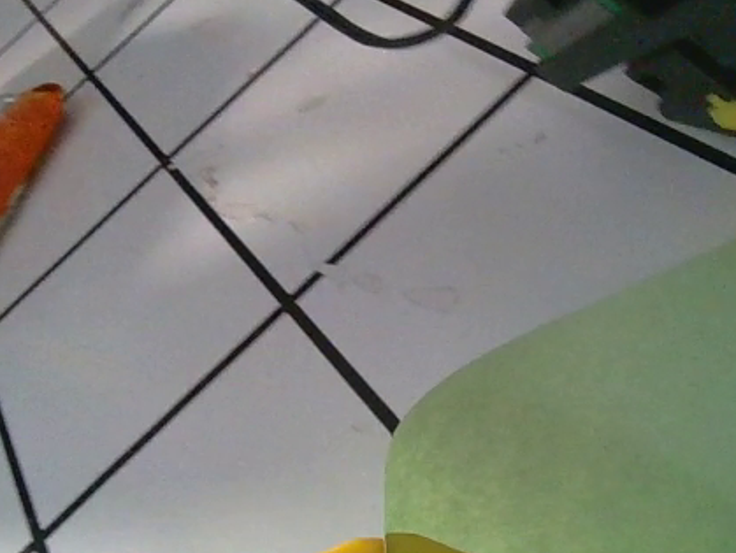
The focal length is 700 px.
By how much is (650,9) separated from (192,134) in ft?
0.631

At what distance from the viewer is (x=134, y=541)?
0.596 ft

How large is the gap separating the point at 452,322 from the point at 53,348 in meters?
0.147

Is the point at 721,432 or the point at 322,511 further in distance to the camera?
the point at 322,511

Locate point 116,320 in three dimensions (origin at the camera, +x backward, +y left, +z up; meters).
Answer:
(-0.233, 0.084, -0.015)

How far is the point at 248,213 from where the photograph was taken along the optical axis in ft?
0.758

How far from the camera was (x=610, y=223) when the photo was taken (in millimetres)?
170

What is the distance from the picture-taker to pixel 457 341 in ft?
0.561

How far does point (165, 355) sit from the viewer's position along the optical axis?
0.700 ft

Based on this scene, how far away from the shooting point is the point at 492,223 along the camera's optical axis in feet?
0.608

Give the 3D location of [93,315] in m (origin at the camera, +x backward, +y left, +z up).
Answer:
(-0.240, 0.095, -0.014)

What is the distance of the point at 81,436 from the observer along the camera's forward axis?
21.1 cm

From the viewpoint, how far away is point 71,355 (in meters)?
0.234

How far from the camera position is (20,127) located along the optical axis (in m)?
0.298

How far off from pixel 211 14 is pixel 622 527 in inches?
10.70

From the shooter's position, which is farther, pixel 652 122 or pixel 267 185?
pixel 267 185

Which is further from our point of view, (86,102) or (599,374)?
(86,102)

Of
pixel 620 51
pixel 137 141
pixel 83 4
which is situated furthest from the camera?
pixel 83 4

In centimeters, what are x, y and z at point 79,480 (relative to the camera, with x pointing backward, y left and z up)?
(-20.2, 8.6, -6.1)

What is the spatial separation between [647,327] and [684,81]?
51mm

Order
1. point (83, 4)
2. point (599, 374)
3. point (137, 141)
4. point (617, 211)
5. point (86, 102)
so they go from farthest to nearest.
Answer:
1. point (83, 4)
2. point (86, 102)
3. point (137, 141)
4. point (617, 211)
5. point (599, 374)

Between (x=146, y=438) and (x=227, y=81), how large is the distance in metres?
0.147

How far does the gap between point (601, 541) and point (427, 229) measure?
0.309ft
